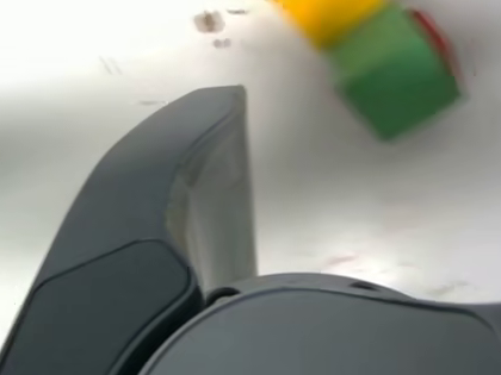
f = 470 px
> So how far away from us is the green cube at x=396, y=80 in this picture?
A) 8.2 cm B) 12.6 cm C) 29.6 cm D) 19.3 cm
D
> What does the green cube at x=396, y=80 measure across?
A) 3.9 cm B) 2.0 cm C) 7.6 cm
A
